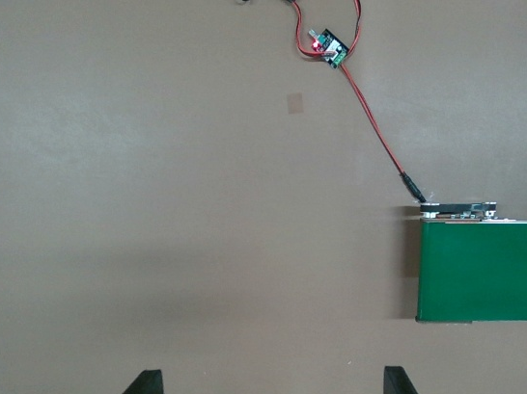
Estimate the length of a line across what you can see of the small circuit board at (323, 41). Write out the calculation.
Real size ~ 6.3 cm
Edge pixels: (313, 30), (342, 60)
Size in pixels = sqrt((342 - 313)**2 + (60 - 30)**2) = 42 px
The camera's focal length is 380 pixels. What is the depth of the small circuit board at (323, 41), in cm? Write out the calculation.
Distance = focal length * real size / size in pixels = 380 * 6.3 / 42 = 57.0 cm
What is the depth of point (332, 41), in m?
0.553
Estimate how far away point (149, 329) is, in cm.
63.4
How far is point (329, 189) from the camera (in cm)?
59.8
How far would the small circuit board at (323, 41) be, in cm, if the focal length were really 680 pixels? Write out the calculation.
Distance = focal length * real size / size in pixels = 680 * 6.3 / 42 = 102.0 cm
